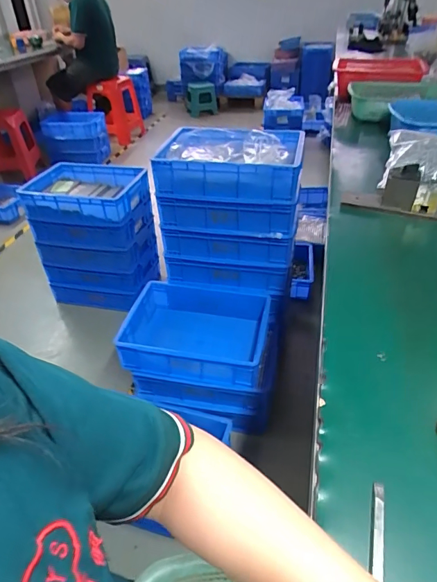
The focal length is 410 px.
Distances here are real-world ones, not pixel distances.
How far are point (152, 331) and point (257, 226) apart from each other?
466 millimetres

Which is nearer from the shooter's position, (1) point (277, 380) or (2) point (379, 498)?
(2) point (379, 498)

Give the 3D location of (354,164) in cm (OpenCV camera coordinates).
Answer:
(34.3, -31.9, 103.0)

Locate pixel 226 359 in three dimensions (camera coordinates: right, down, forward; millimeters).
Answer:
(21, 177, 1059)

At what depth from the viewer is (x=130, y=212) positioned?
1495 mm

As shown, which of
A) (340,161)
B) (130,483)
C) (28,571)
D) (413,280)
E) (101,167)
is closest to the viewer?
(28,571)

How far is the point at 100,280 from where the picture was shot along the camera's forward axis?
5.369 feet

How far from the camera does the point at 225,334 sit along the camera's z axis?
131.2 centimetres

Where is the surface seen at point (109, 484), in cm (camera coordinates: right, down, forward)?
(-6.9, 12.2, 25.6)

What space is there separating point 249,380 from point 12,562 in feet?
3.104

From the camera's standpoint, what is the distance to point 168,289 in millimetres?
1341

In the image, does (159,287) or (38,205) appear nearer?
(159,287)

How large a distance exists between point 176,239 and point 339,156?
1.682 feet

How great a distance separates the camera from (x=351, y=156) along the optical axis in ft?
3.459

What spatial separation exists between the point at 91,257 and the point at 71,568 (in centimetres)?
145.4

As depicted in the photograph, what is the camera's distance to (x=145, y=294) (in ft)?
4.309

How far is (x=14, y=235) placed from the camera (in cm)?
220.0

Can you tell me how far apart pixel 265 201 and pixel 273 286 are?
0.276 metres

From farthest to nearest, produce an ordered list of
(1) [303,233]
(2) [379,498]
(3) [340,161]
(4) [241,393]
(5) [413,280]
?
(1) [303,233] > (4) [241,393] > (3) [340,161] > (5) [413,280] > (2) [379,498]

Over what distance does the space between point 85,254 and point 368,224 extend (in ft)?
3.699

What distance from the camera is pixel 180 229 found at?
3.980ft

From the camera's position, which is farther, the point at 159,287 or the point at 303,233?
the point at 303,233

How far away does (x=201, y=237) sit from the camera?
3.992 ft
